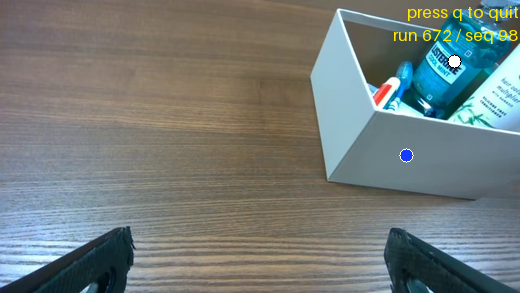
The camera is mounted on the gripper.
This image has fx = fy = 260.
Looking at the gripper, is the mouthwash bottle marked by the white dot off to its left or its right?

right

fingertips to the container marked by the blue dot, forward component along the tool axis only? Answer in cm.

roughly 14.0 centimeters

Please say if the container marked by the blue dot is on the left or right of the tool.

right

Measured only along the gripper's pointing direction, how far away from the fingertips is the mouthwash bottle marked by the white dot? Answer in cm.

roughly 24.1 centimeters

